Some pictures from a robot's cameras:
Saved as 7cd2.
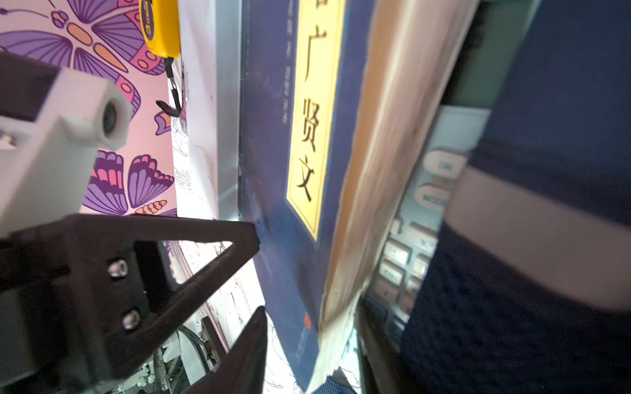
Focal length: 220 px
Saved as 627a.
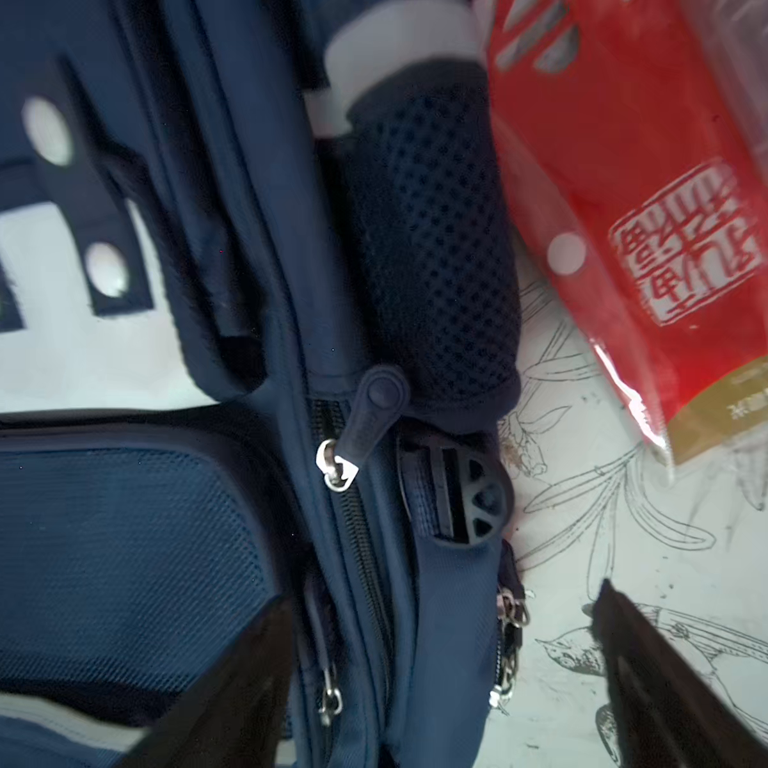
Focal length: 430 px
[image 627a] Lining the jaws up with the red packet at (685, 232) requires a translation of 0.077 m right and 0.064 m up.
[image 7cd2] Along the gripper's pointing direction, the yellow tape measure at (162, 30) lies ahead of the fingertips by 0.190 m.
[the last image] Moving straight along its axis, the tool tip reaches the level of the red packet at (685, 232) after 0.075 m.
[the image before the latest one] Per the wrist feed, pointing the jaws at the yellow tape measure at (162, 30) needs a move up.
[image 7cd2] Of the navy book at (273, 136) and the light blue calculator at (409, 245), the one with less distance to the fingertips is the light blue calculator.
